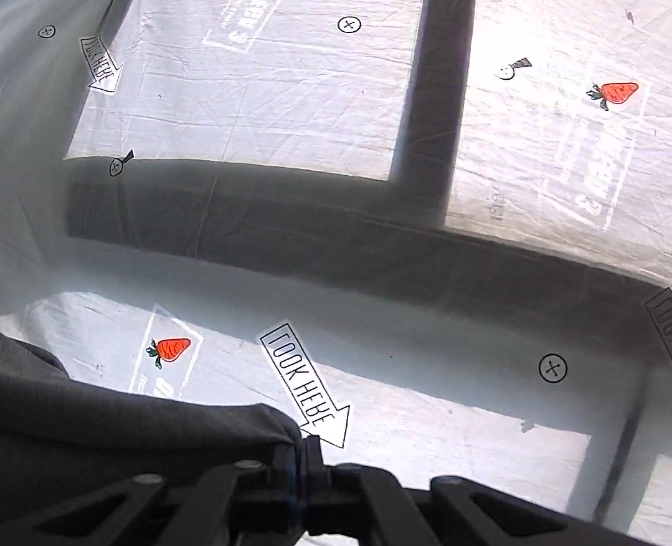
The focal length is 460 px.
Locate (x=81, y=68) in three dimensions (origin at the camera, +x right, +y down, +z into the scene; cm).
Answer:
(-41.4, -35.9, 64.6)

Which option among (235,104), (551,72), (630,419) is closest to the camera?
(630,419)

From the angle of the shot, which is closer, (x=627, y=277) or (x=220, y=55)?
(x=627, y=277)

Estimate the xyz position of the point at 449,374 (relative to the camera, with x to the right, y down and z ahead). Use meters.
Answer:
(0.120, 0.103, 0.470)

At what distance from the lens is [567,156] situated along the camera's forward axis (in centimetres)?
46.9

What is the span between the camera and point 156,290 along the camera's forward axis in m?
0.577

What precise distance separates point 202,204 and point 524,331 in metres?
0.401

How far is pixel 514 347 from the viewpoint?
45.2cm

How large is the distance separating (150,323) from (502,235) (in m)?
0.447

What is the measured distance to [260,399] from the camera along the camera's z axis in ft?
1.753

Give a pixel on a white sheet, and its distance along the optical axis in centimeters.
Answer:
(292, 53), 55.9 centimeters

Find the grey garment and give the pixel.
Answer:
(43, 415)

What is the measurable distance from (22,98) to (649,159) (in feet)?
2.861

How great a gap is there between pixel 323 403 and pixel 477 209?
0.272 meters

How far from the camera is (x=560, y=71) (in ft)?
1.554

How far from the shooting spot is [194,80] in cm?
59.3

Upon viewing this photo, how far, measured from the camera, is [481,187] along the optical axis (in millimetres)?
484

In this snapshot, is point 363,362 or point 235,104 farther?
point 235,104

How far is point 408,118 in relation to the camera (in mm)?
510
